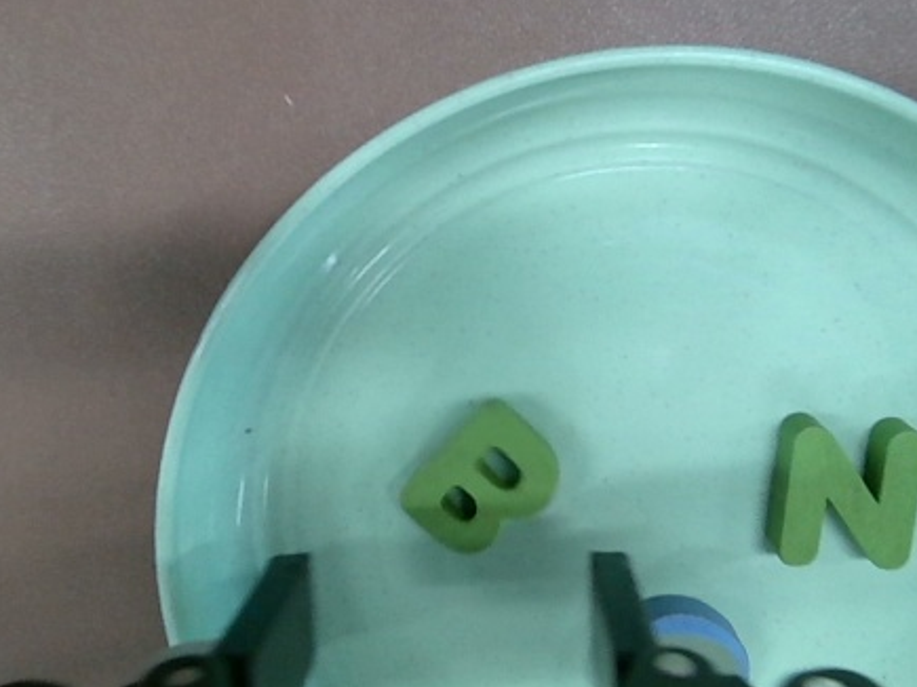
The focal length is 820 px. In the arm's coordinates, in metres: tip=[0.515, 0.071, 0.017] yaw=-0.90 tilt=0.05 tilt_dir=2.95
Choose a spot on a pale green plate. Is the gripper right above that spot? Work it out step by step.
Pale green plate: at (669, 249)
Spot straight below the gripper: (456, 549)
Gap right in the picture ≈ 0.046 m
Gap up in the picture ≈ 0.067 m
Picture right, in the arm's axes = (cos(yaw), sin(yaw)) = (cos(-0.90), sin(-0.90)) = (0.622, -0.783)
Picture up, in the arm's axes = (-sin(yaw), cos(yaw)) = (0.783, 0.622)
Move = gap right · picture right + gap up · picture up = 0.046 · (0.622, -0.783) + 0.067 · (0.783, 0.622) = (0.081, 0.006) m
New position = tip + move = (0.515, 0.071) + (0.081, 0.006) = (0.596, 0.077) m
Length of the move = √(0.081² + 0.006²) = 0.081 m
Lined up (within 0.02 m)? 0.081 ≥ 0.02, so no
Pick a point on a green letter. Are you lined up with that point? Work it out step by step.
Green letter: at (873, 502)
Spot straight below the gripper: (456, 549)
Gap right in the picture ≈ 0.091 m
Gap up in the picture ≈ 0.011 m
Picture right, in the arm's axes = (cos(yaw), sin(yaw)) = (cos(-0.90), sin(-0.90)) = (0.622, -0.783)
Picture up, in the arm's axes = (-sin(yaw), cos(yaw)) = (0.783, 0.622)
Move = gap right · picture right + gap up · picture up = 0.091 · (0.622, -0.783) + 0.011 · (0.783, 0.622) = (0.065, -0.064) m
New position = tip + move = (0.515, 0.071) + (0.065, -0.064) = (0.580, 0.007) m
Length of the move = √(0.065² + (-0.064)²) = 0.091 m
Lined up (within 0.02 m)? 0.091 ≥ 0.02, so no
